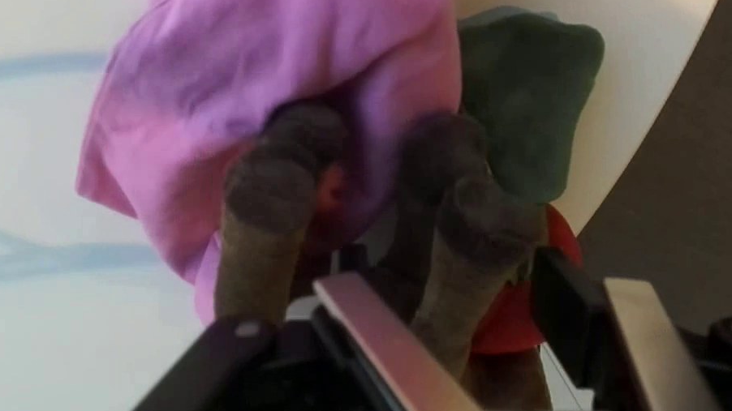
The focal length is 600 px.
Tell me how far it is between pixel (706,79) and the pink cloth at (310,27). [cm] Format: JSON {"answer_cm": 138.7}
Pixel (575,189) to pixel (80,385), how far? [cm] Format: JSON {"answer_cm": 28.8}
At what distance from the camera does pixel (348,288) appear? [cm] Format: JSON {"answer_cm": 12.8}
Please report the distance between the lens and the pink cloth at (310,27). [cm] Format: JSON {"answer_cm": 16.1}
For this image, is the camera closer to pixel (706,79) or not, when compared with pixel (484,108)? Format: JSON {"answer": false}
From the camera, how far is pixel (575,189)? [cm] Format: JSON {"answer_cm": 30.3}
